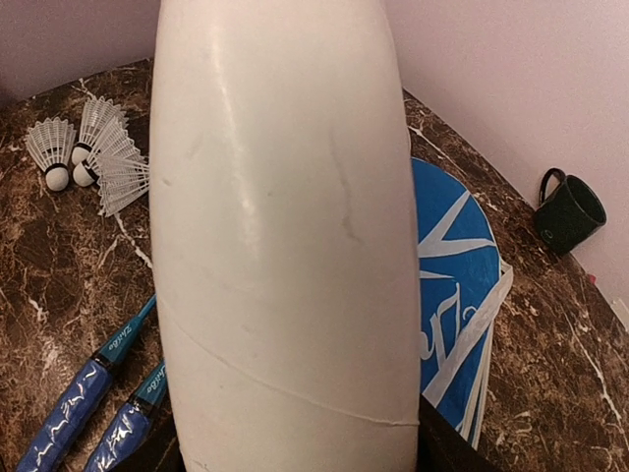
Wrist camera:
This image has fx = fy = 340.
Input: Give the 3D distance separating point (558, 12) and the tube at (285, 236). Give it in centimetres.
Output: Just about 54.3 centimetres.
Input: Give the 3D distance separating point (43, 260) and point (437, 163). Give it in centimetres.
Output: Just about 49.6 centimetres.
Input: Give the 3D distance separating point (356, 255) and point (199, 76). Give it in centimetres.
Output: Just about 4.7 centimetres.
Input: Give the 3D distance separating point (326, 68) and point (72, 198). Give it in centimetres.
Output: Just about 34.7 centimetres.
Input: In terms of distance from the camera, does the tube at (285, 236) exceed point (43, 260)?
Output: No
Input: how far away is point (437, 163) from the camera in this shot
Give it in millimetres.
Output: Roughly 448 millimetres from the viewpoint.
